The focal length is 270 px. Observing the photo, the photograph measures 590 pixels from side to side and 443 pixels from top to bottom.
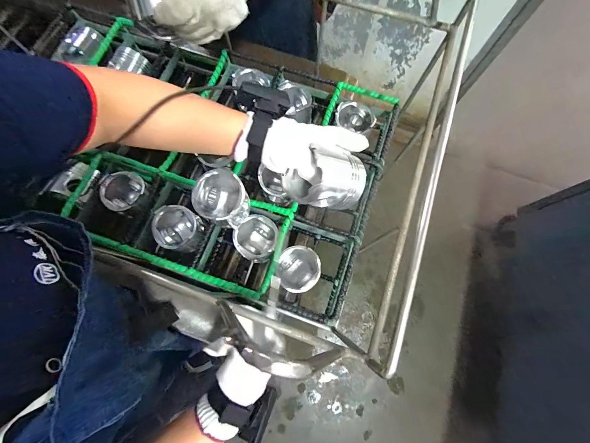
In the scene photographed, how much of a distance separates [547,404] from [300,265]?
101.3 centimetres

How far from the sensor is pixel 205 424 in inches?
12.82

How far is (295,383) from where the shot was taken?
3.614 ft

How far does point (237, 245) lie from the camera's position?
0.502 metres

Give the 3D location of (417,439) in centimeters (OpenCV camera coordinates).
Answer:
(47.3, 84.6, 105.7)

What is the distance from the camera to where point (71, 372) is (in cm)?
31.2

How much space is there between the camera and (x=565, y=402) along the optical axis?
861 millimetres

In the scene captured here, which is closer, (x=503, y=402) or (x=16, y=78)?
(x=16, y=78)

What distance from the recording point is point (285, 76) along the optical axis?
603 mm

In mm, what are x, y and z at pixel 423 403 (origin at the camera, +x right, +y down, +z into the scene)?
(524, 743, 1115)

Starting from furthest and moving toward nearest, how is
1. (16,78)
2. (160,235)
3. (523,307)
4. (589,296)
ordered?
1. (523,307)
2. (589,296)
3. (160,235)
4. (16,78)

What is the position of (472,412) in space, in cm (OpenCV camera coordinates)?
(66.5, 71.7, 102.3)

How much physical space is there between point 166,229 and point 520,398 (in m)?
1.259

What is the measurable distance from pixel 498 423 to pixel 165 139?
52.27 inches

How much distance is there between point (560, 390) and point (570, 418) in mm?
81

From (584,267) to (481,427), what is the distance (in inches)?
27.08

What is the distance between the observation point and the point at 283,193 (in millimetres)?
532

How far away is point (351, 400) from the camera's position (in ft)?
3.653

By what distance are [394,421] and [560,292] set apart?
2.659 ft

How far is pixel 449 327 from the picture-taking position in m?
1.254

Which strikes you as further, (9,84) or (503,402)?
(503,402)

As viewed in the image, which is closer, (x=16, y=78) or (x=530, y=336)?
(x=16, y=78)

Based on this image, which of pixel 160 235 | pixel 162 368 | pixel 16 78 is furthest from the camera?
pixel 160 235
